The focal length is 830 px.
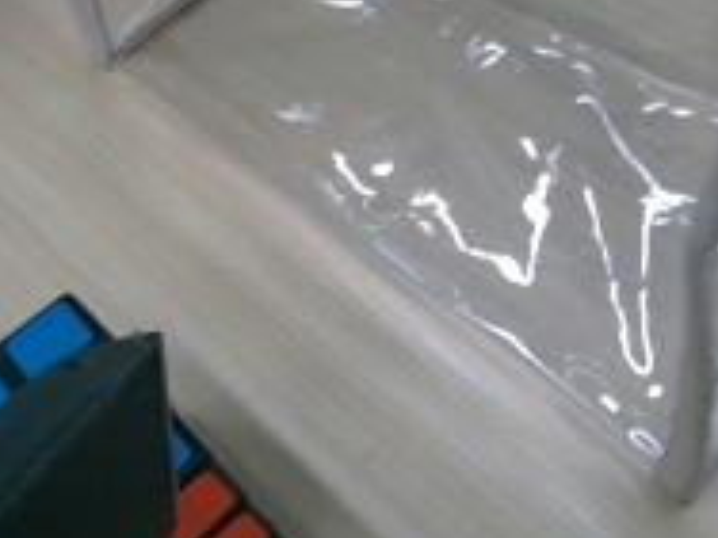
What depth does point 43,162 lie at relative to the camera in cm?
28.6

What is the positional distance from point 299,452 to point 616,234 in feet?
0.341

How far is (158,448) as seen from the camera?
9.0cm

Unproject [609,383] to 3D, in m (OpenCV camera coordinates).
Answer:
(0.062, 0.029, 0.201)

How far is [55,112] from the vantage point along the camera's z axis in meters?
0.299

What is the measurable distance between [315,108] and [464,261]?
8.1cm

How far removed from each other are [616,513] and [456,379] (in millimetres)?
51

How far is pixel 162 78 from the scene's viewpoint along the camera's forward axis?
299mm

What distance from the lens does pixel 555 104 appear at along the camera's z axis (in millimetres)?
258

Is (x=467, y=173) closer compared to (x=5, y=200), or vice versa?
(x=467, y=173)

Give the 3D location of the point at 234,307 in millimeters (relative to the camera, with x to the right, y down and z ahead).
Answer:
(-34, 11, 236)

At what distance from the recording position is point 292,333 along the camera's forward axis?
0.746ft

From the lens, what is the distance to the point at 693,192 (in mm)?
229

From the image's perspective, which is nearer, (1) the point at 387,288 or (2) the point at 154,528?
(2) the point at 154,528

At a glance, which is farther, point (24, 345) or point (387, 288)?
point (387, 288)

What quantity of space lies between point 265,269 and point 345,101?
6.8 cm

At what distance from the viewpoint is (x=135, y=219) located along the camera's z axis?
0.864 ft

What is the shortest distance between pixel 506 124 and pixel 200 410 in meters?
0.125

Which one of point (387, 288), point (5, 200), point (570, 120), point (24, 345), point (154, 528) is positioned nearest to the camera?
point (154, 528)

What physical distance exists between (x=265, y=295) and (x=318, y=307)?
16mm

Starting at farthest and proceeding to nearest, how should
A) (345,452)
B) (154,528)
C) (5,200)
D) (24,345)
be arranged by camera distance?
(5,200) > (345,452) > (24,345) > (154,528)

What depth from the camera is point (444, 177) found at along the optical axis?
0.249m

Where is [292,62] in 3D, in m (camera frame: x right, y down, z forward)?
(-0.022, -0.070, 0.292)
